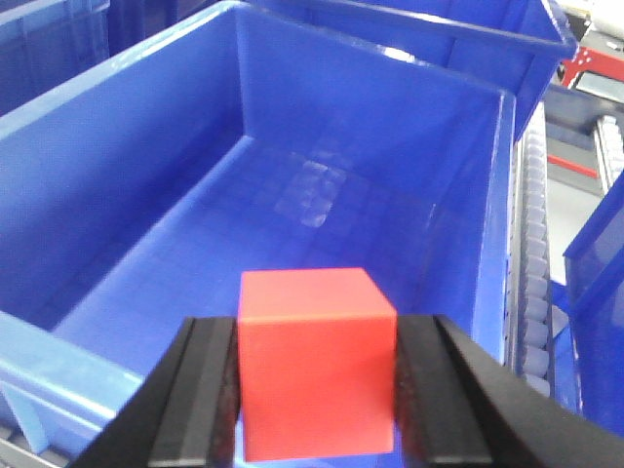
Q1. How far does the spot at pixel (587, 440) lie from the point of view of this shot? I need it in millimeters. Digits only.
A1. 64

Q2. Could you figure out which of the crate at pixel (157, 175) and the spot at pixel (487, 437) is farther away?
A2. crate at pixel (157, 175)

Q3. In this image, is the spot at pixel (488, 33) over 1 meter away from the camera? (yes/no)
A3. no

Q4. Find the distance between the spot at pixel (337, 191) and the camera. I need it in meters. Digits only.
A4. 0.617

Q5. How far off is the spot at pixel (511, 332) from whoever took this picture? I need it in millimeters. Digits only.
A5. 529

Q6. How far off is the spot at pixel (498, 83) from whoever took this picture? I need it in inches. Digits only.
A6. 24.3

